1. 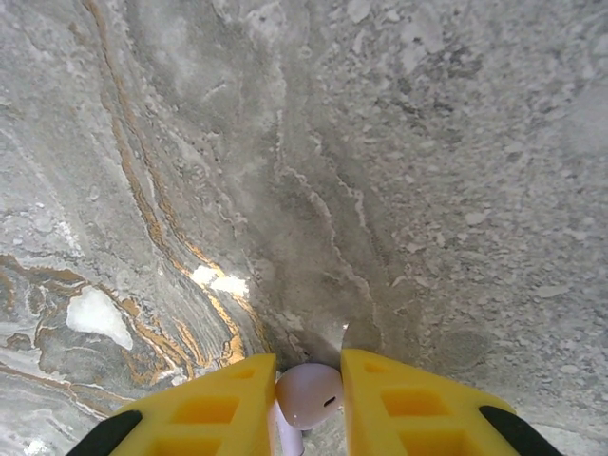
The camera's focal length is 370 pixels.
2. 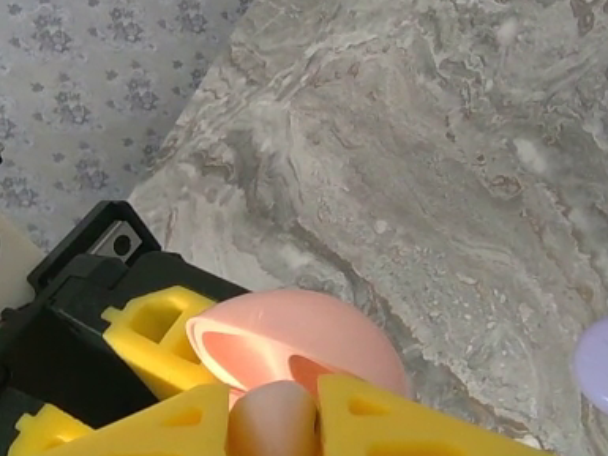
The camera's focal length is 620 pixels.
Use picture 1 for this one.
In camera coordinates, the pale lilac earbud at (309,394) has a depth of 9cm.
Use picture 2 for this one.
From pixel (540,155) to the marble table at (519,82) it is 6cm.
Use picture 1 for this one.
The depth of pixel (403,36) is 7cm.
